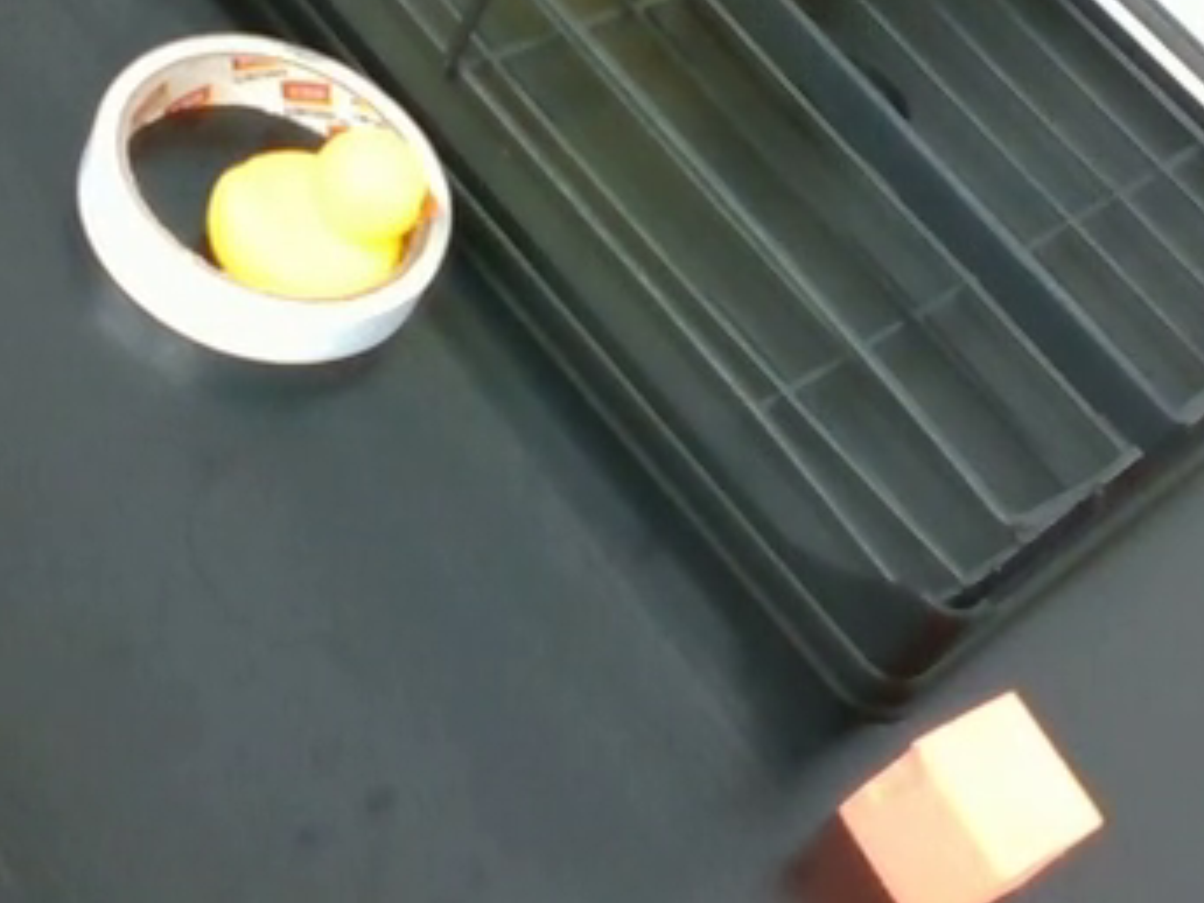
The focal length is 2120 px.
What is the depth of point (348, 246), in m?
0.525
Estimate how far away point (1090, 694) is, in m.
0.583
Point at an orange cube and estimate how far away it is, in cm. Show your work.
Location: (981, 803)
Edges: (875, 876), (1058, 753)
Size in pixels = √((1058 - 875)² + (876 - 753)²) = 220 px
Real size ≈ 5.3 cm
Distance from the camera = focal length · real size / size in pixels = 2120 · 5.3 / 220 = 51.1 cm
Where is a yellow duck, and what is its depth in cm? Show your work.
Location: (306, 225)
Edges: (211, 251), (423, 193)
Size in pixels = √((423 - 211)² + (251 - 193)²) = 220 px
Real size ≈ 5.4 cm
Distance from the camera = focal length · real size / size in pixels = 2120 · 5.4 / 220 = 52.0 cm
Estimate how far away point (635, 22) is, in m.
0.651
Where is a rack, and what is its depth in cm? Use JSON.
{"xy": [803, 211], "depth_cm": 63.2}
